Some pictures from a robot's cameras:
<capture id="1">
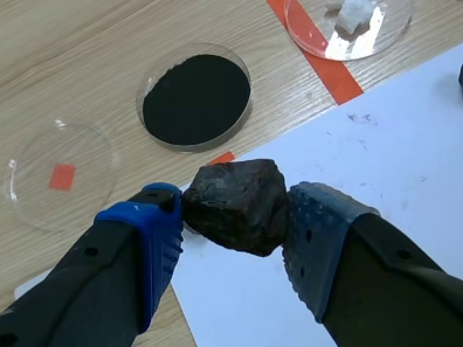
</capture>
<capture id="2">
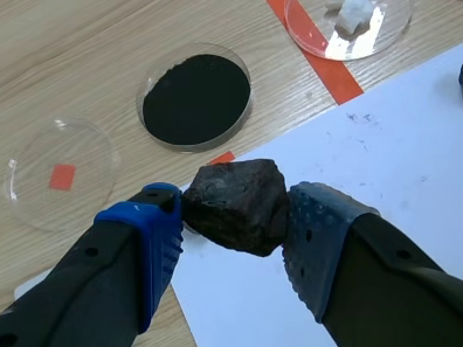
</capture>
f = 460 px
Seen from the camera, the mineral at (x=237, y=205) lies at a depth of 0.14m.
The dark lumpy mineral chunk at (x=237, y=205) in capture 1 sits 0.13m from the camera.
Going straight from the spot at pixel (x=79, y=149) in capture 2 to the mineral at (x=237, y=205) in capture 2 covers 0.26m.
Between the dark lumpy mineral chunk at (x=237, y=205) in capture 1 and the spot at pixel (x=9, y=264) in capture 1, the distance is 0.27m.
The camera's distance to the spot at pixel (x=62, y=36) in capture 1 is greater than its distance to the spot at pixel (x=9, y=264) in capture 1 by 0.08m.
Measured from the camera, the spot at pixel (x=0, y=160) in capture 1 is 0.37m away.
